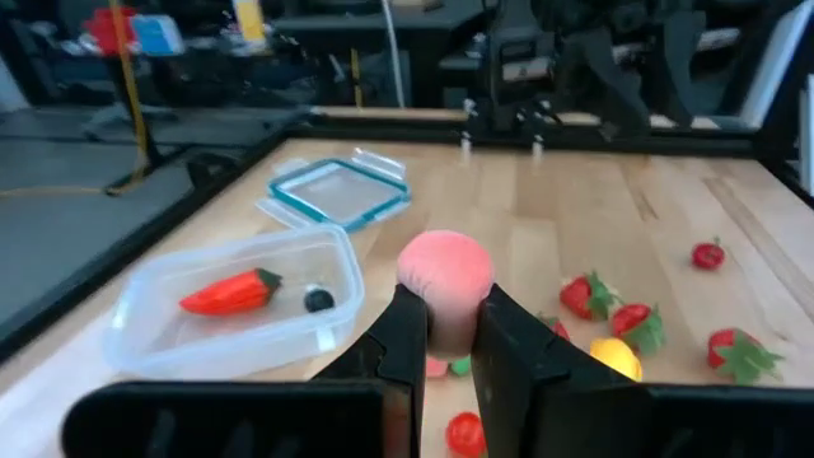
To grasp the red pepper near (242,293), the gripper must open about 30 millimetres.
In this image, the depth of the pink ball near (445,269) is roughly 94 millimetres.
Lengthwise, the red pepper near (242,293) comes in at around 79 millimetres.
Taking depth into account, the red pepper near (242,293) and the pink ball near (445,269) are 292 millimetres apart.
